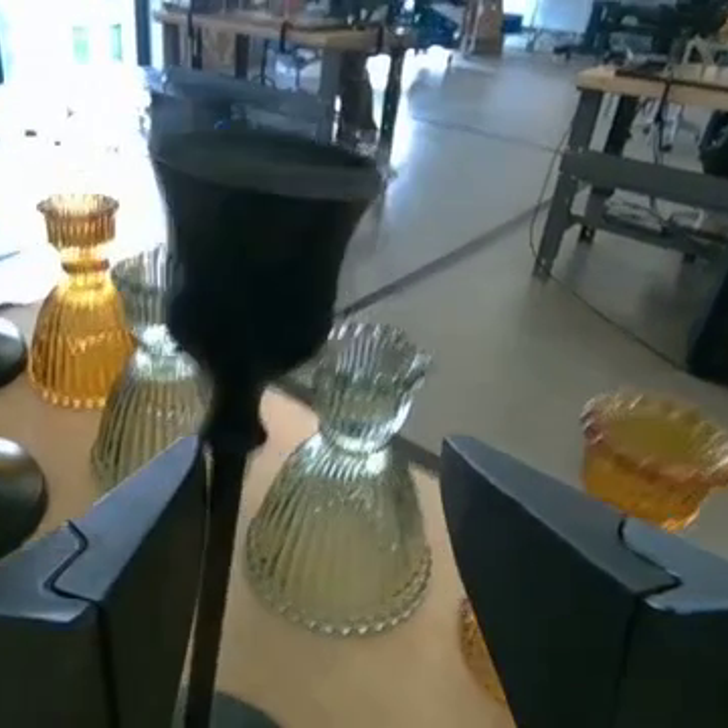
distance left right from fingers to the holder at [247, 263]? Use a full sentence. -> The left-right offset of the holder at [247, 263] with respect to the end effector is 14mm left.
